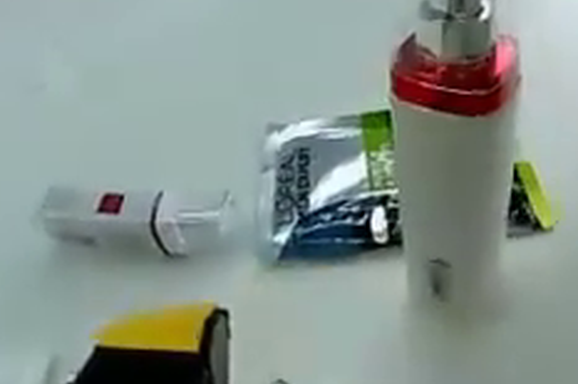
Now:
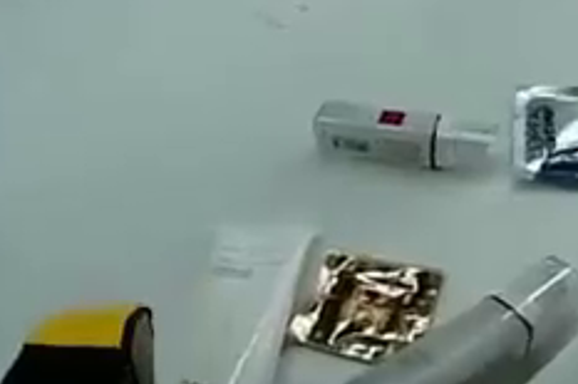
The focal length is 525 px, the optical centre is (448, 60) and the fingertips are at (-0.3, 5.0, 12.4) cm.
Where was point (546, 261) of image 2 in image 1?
out of view
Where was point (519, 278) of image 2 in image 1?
out of view
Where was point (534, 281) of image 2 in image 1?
out of view
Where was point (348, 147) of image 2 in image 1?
[78, 242]
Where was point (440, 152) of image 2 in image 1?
[168, 239]
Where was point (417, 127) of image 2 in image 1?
[135, 214]
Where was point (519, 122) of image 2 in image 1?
[269, 177]
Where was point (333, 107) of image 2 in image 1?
[56, 197]
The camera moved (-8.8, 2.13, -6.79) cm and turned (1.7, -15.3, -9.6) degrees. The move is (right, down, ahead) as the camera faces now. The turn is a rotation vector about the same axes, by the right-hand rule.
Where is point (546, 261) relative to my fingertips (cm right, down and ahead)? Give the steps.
Same point in image 1: out of view, so can't triangulate
Depth by eye ≈ 24.2 cm
Right of the camera ≈ 4.8 cm
Down from the camera ≈ 9.9 cm
From the fingertips = (right, down, depth) - fingertips = (4.8, 9.9, 24.2) - (-0.3, 5.0, 12.4) = (5.1, 4.9, 11.8) cm
Would closing now pinch that exact spot? no
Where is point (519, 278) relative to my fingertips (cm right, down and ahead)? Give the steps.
Same point in image 1: out of view, so can't triangulate
Depth by eye ≈ 23.4 cm
Right of the camera ≈ 3.4 cm
Down from the camera ≈ 10.4 cm
From the fingertips = (right, down, depth) - fingertips = (3.4, 10.4, 23.4) - (-0.3, 5.0, 12.4) = (3.7, 5.4, 11.0) cm
Would closing now pinch that exact spot? no
